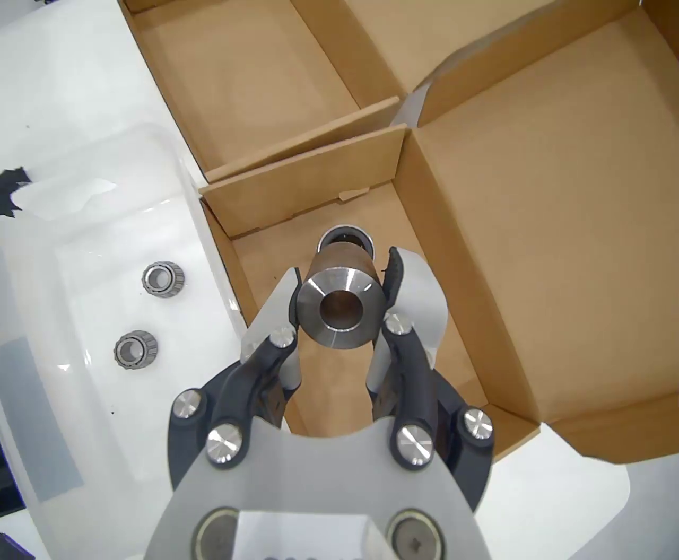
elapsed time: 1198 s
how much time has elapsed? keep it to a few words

1198 seconds

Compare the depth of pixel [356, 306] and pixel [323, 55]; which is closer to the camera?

Pixel [356, 306].

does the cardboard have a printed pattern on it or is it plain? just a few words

plain brown, no visible print

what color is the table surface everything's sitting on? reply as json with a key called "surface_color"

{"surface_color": "white"}

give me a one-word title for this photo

gripping

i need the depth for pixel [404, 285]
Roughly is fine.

101 millimeters.

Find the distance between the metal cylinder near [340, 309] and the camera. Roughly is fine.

110 millimeters.

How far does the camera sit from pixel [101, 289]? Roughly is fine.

257 millimeters.

